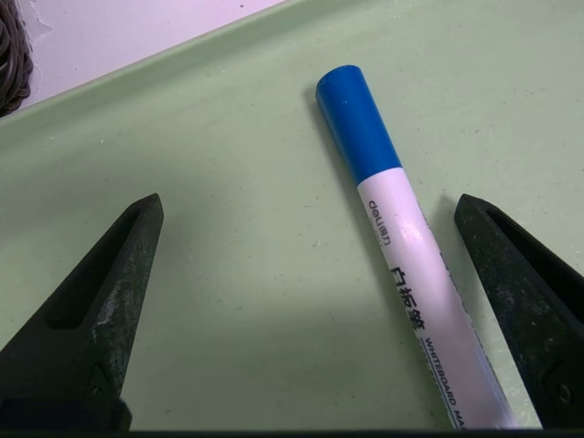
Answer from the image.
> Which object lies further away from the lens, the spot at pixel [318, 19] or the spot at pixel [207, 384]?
the spot at pixel [318, 19]
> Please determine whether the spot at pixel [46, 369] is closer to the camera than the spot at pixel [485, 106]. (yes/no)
yes
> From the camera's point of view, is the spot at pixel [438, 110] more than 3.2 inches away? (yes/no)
yes
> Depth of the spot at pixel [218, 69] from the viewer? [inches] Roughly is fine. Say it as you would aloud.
six inches
